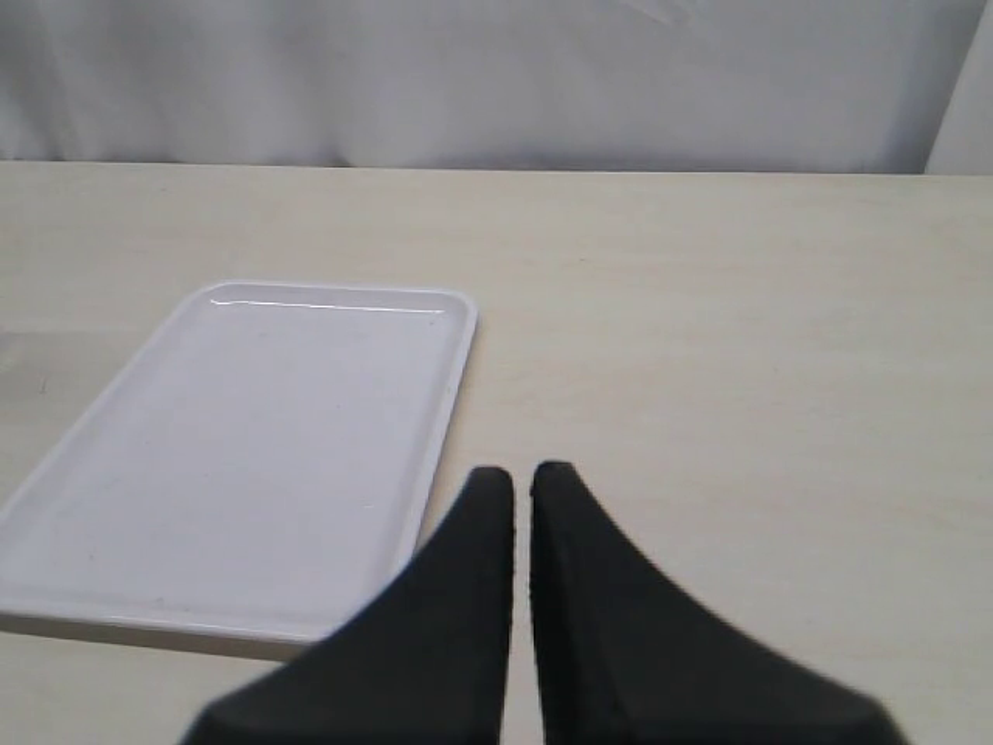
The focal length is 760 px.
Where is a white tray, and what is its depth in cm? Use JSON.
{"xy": [235, 452], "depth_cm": 40.6}
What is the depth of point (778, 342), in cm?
48.0
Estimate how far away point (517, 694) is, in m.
0.301
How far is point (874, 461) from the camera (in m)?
0.392
